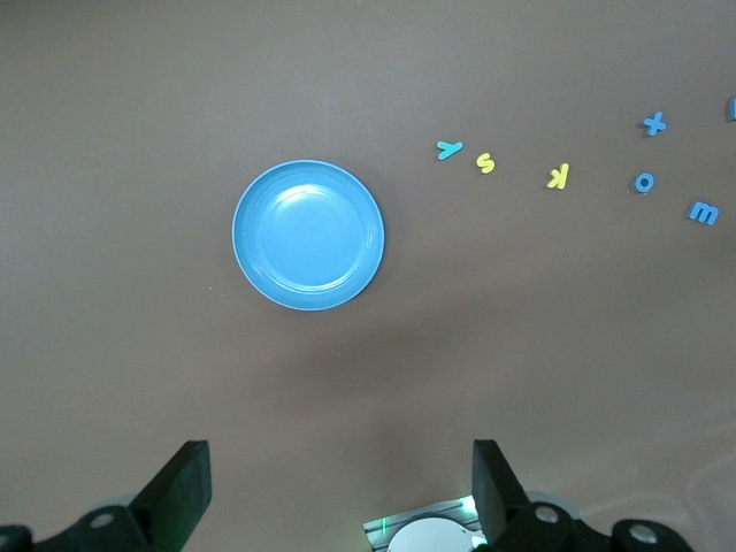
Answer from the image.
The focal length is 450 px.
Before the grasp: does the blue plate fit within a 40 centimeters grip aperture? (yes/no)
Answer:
yes
